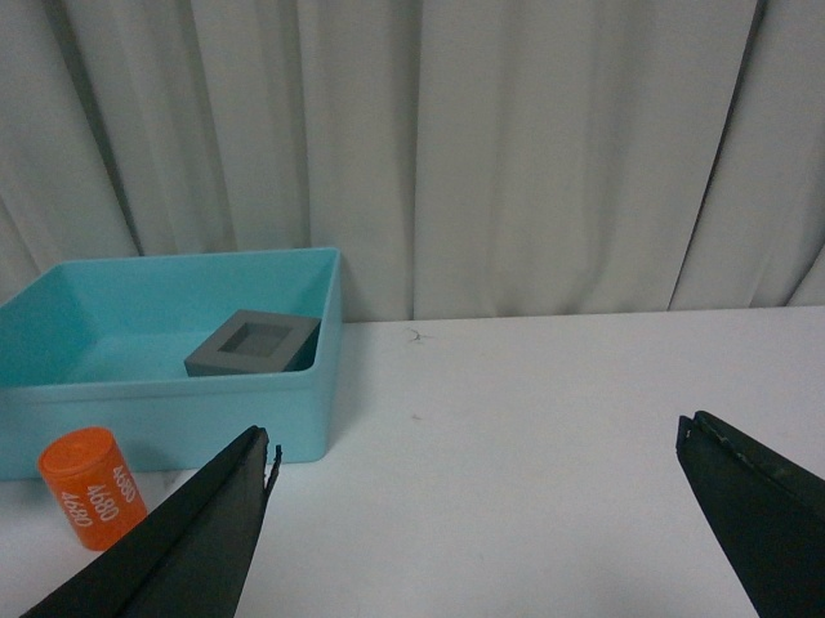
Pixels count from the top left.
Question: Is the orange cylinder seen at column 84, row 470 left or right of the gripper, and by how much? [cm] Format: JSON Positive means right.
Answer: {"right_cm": -22.4}

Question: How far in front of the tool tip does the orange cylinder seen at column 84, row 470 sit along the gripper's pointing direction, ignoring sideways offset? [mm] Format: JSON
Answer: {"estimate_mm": 160}

